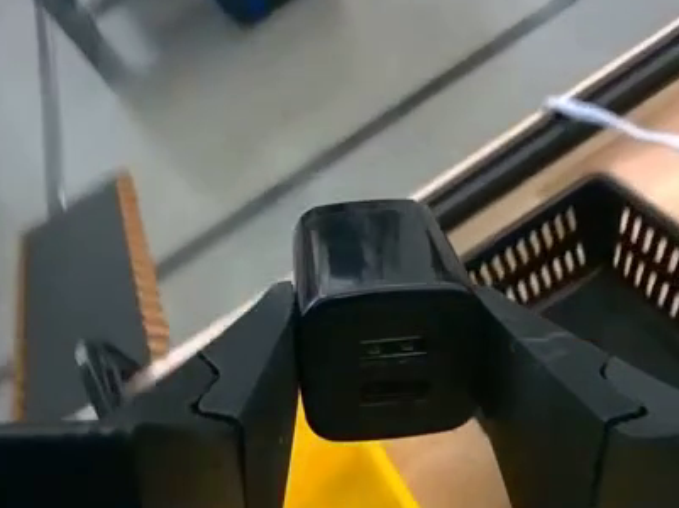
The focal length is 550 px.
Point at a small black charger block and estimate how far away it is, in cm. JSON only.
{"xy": [390, 322], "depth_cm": 9.0}
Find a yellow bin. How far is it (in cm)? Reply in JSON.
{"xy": [344, 480], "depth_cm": 25.9}
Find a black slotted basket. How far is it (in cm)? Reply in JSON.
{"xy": [596, 261], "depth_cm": 27.6}
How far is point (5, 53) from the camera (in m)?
3.19
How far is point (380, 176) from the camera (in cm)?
156.7
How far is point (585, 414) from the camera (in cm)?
6.2
